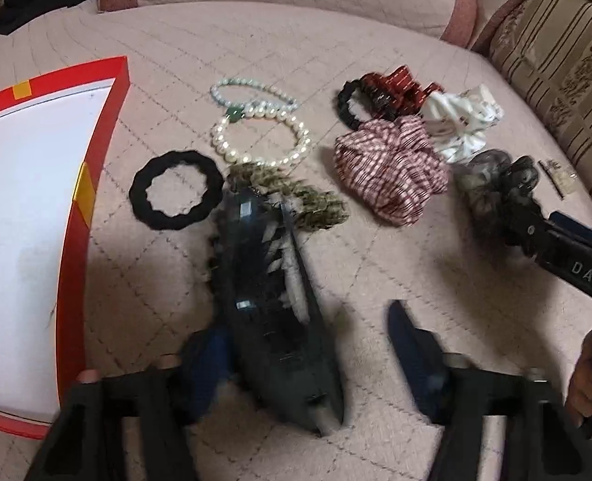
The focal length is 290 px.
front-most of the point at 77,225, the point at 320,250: the point at 77,225
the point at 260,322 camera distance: 4.2in
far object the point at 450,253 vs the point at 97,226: the point at 450,253
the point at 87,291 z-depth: 4.8in
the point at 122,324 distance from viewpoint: 4.7in
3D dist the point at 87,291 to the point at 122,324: 1.1in
